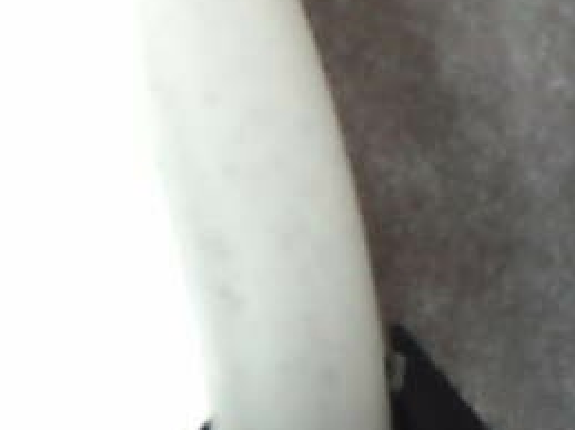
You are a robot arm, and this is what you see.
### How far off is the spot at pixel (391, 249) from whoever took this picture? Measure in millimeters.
156 millimeters

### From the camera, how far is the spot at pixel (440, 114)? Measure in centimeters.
14.3 centimeters

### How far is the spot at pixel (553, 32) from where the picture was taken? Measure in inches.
5.0 inches

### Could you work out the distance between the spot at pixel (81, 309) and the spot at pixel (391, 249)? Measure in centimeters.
9.1 centimeters

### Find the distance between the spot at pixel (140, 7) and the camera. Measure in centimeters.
7.4 centimeters

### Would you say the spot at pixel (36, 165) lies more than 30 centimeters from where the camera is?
no

